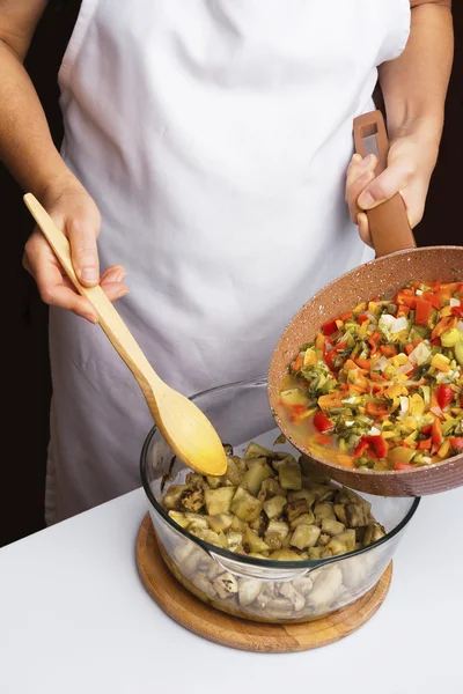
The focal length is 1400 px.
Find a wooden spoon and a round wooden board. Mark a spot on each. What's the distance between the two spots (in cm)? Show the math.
Wooden spoon: pixel (154, 390), depth ≈ 119.1 cm
Round wooden board: pixel (243, 627), depth ≈ 117.7 cm
Offset across the image ≈ 21.4 cm
Depth offset = 119.1 − 117.7 = 1.4 cm
Straight-line distance = √(offset across the image² + depth offset²) = √(21.4² + 1.4²) = 21.4 cm
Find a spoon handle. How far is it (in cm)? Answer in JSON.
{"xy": [101, 307], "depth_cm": 122.1}
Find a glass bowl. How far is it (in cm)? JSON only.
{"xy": [254, 573], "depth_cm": 112.9}
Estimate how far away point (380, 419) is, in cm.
116.8
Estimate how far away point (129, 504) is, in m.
1.30
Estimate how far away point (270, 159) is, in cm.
141.2
